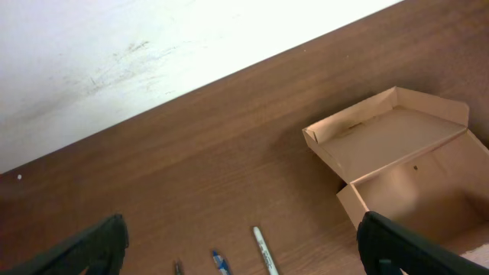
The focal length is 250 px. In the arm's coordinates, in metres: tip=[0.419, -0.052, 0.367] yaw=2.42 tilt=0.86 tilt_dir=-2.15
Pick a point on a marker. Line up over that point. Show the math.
Marker: pixel (265, 253)
Spot straight below the gripper: (279, 237)
Error right in the image ~ -0.026 m
Error up in the image ~ -0.025 m
Image right, in the arm's axes = (cos(yaw), sin(yaw)) = (cos(2.42), sin(2.42)) = (-0.751, 0.661)
Image up, in the arm's axes = (-sin(yaw), cos(yaw)) = (-0.661, -0.751)
Move = error right * image right + error up * image up = -0.026 * (-0.751, 0.661) + (-0.025) * (-0.661, -0.751) = (0.036, 0.002) m
New position = tip + move = (0.419, -0.052) + (0.036, 0.002) = (0.455, -0.050) m
Length of the move = sqrt(0.036**2 + 0.002**2) = 0.036 m
Lined up before moving (within 0.02 m)? 0.036 >= 0.02, so no
